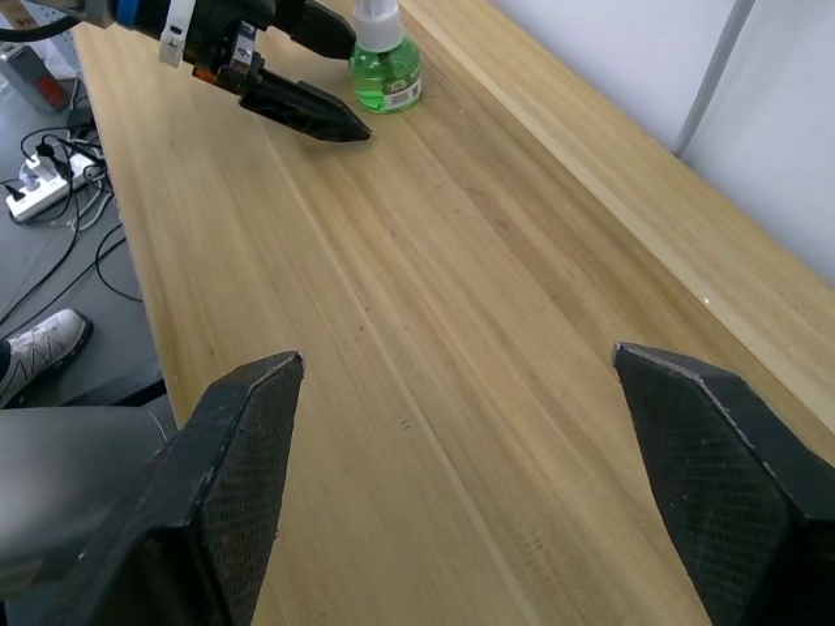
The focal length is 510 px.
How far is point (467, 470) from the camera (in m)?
0.222
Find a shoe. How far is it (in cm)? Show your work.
Location: (37, 351)
Endpoints: (23, 332), (50, 369)
Size in pixels = √((50 − 23)² + (369 − 332)²) = 46 px
Actual size ≈ 8.2 cm
Depth = focal length × actual size ÷ size in pixels = 510 × 8.2 ÷ 46 = 90.9 cm
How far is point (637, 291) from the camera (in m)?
0.259
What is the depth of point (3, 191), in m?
1.208
